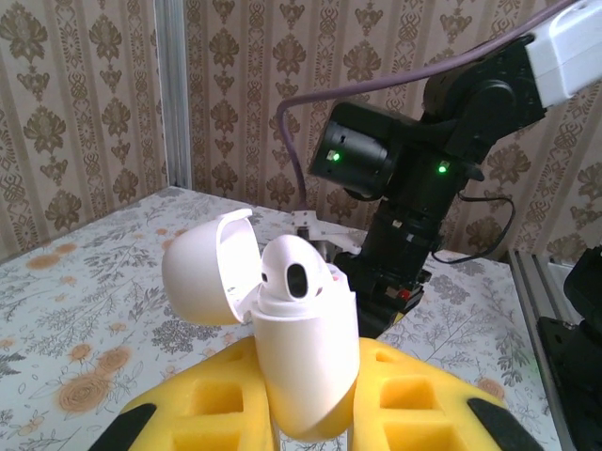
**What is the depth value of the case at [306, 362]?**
0.066m, roughly.

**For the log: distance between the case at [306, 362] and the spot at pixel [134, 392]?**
Somewhere around 0.354m.

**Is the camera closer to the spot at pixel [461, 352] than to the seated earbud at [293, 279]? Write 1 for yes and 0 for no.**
0

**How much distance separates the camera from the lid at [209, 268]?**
I'd estimate 0.067m.

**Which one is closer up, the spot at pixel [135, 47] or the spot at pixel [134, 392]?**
The spot at pixel [134, 392] is nearer the lens.

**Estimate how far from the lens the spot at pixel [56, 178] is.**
I'd say 0.603m.

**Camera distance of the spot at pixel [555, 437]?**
It's 0.345m away.

